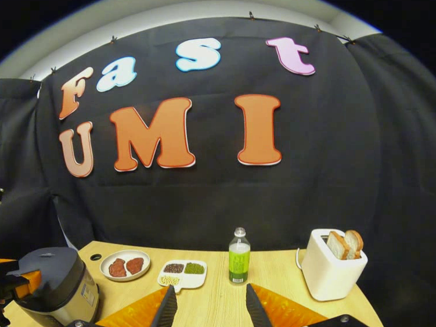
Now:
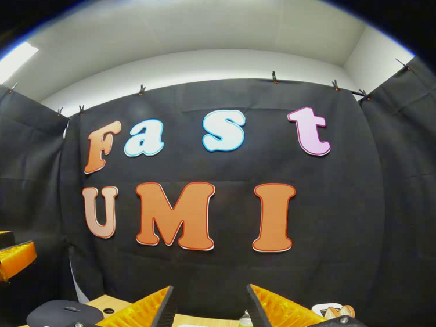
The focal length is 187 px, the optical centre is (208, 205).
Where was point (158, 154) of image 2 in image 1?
[130, 83]
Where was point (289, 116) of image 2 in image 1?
[268, 42]
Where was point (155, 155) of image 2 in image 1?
[128, 85]
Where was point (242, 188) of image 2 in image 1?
[221, 99]
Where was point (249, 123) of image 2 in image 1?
[225, 47]
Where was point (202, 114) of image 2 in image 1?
[175, 44]
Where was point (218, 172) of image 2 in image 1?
[194, 88]
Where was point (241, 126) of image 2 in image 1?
[217, 50]
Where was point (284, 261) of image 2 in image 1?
[275, 176]
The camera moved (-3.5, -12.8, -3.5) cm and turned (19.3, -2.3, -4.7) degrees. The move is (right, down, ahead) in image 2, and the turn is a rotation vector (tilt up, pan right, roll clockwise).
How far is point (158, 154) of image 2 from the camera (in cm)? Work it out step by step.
Same point in image 1: (130, 83)
Lens distortion: too large to triangulate
Estimated depth: about 79.4 cm
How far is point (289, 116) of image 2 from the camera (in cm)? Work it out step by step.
Same point in image 1: (268, 42)
Lens distortion: too large to triangulate
Estimated depth: about 70.8 cm
